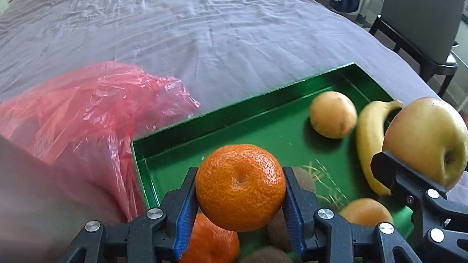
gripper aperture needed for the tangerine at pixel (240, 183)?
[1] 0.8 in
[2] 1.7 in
2
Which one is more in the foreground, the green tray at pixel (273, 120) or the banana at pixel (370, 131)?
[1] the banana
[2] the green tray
1
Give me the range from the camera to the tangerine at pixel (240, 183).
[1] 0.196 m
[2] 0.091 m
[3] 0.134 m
2
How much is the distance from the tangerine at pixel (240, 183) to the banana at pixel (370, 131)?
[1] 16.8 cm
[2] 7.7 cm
1
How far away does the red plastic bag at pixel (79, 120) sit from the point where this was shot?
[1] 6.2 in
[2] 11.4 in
1
